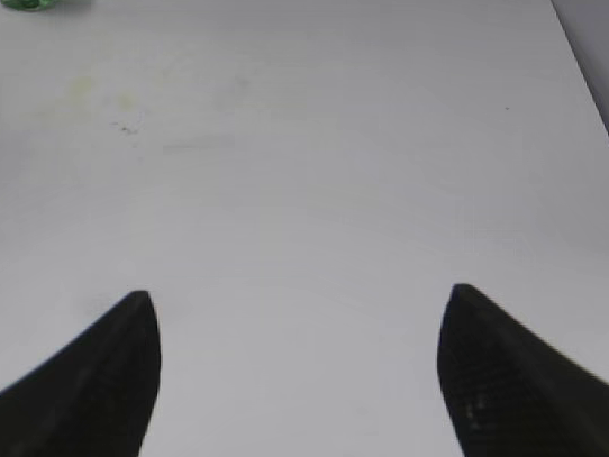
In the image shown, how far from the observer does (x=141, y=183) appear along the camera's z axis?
0.403 metres

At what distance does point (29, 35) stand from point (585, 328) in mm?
506

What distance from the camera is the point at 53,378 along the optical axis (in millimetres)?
84

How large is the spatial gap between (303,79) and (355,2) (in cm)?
13.9

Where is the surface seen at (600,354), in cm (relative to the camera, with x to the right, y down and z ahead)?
(18.7, 8.0, 35.2)

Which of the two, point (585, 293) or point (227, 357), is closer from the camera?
point (227, 357)

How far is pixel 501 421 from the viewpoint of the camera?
0.092 meters

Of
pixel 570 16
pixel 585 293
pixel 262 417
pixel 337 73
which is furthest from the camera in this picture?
pixel 570 16

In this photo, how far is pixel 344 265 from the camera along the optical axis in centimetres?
37.5

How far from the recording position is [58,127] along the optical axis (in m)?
0.430

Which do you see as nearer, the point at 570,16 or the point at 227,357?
the point at 227,357

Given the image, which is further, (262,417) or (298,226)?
(298,226)

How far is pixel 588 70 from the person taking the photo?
0.542m

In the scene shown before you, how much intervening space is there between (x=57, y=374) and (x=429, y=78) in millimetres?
473

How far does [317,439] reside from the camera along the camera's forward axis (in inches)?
12.06

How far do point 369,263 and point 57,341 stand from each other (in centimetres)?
20.0

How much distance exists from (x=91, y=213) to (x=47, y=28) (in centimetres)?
22.4

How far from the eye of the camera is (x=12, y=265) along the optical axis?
35.5cm

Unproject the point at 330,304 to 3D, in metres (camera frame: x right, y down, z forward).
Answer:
(0.017, 0.049, 0.356)

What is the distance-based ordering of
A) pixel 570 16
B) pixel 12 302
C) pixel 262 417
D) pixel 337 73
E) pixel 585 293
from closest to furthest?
pixel 262 417 < pixel 12 302 < pixel 585 293 < pixel 337 73 < pixel 570 16

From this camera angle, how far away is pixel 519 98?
0.496 m

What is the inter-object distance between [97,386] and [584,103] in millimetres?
519

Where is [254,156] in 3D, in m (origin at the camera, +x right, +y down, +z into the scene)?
(-0.039, -0.056, 0.428)
